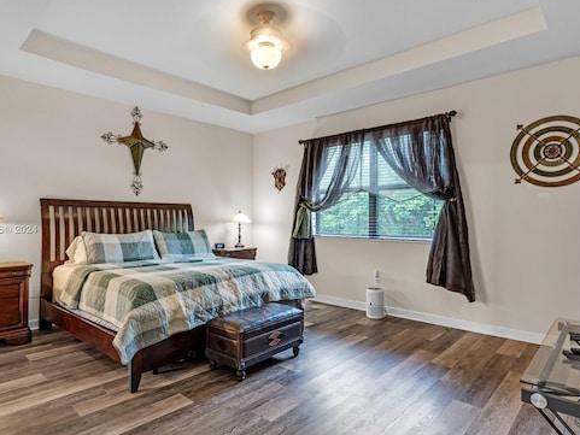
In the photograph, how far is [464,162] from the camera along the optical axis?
13.3ft

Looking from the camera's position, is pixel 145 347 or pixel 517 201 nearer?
pixel 145 347

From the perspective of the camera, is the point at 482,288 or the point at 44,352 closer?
the point at 44,352

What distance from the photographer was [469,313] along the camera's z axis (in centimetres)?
400

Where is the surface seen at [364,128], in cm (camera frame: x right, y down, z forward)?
(93, -112, 480)

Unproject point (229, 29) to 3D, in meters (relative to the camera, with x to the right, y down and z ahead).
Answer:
(-0.51, -1.57, 3.15)

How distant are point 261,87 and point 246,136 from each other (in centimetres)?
161

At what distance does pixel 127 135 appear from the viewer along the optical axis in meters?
4.52

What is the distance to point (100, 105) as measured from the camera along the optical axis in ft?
14.0

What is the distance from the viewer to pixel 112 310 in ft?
8.62

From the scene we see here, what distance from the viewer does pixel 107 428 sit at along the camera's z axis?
1969 millimetres

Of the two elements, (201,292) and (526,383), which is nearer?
(526,383)

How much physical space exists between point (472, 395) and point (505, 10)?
2837 mm

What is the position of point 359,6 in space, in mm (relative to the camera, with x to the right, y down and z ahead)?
(515, -1571, 2862)

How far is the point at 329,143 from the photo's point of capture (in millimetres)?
5049

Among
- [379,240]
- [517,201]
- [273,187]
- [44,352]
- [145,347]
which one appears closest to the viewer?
[145,347]

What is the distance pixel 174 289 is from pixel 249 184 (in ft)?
11.7

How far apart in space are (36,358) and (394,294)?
372 centimetres

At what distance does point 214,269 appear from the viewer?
3.20 meters

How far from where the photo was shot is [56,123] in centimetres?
392

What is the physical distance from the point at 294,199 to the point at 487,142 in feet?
8.37

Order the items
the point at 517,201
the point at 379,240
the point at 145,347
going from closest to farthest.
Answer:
the point at 145,347 < the point at 517,201 < the point at 379,240

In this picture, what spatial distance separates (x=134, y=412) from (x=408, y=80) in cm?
374
